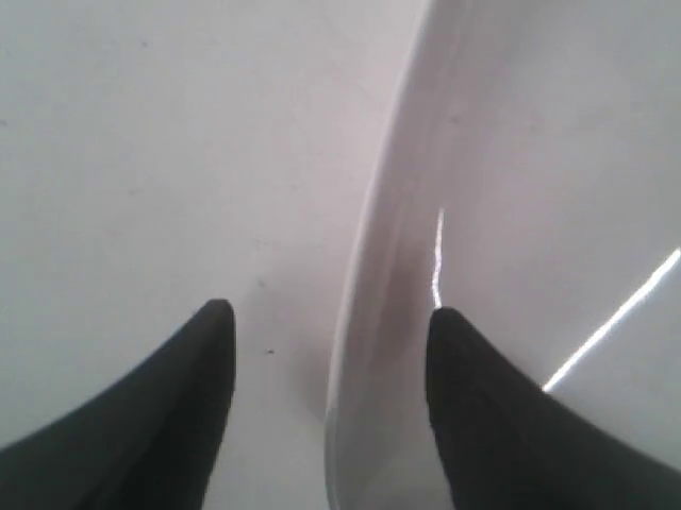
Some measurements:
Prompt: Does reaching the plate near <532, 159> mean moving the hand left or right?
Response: My answer: right.

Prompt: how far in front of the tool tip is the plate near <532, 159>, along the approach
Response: About 4.0 cm along the axis.

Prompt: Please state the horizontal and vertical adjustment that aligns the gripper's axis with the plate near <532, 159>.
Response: Move the gripper 5.4 cm right and 4.1 cm up.

